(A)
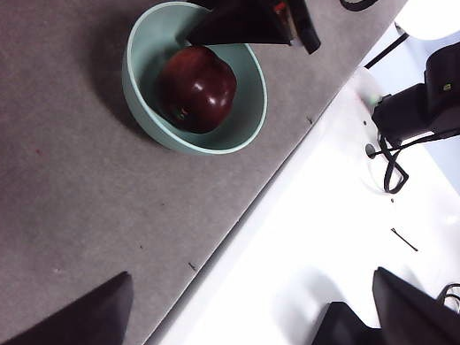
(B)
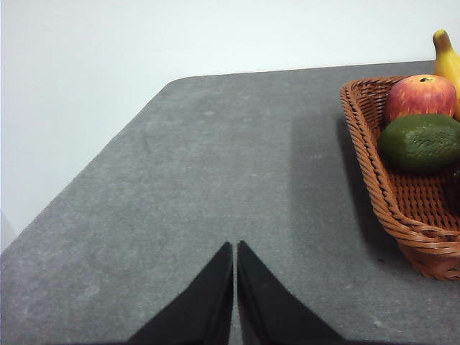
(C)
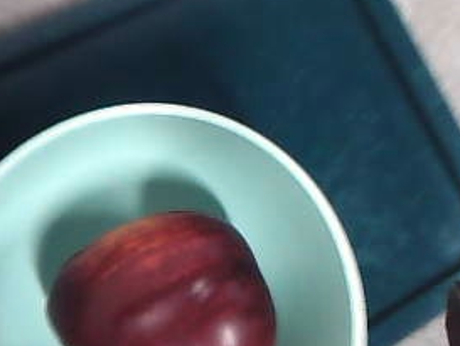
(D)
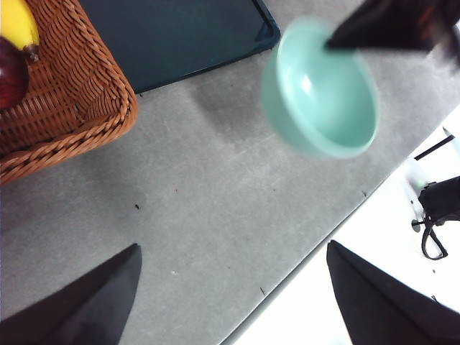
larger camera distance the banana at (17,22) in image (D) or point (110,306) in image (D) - The banana at (17,22) in image (D).
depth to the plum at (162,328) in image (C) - 21.3 cm.
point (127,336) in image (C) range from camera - 21.3 cm.
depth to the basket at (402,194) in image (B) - 29.9 cm.
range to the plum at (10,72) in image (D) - 24.4 cm.
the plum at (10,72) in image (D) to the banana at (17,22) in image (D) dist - 5.4 cm.
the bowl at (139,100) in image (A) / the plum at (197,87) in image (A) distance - 5.2 cm.
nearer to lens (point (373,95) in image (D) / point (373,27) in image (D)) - Point (373,27) in image (D).
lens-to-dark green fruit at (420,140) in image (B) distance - 29.5 cm.
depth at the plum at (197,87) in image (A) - 30.9 cm.
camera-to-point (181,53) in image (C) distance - 28.3 cm.
